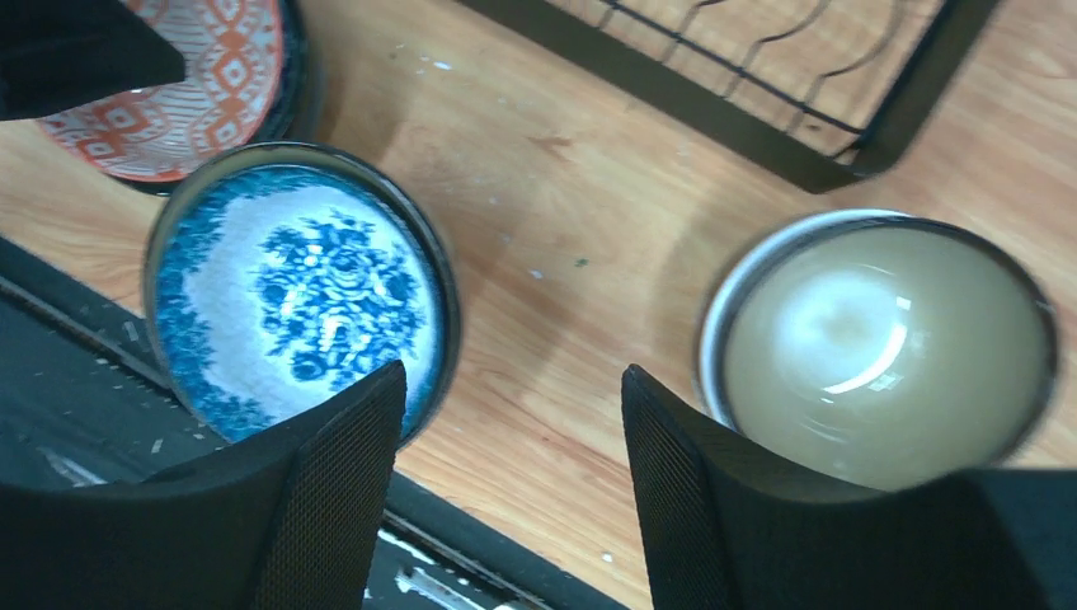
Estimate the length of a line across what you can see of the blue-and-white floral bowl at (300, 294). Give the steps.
True span ≈ 12.4 cm
Edge pixels: (143, 289), (457, 296)
Span in pixels = √((457 - 143)² + (296 - 289)²) = 314 px
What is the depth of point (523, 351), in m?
0.304
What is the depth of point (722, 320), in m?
0.215
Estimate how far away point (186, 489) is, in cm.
6.2
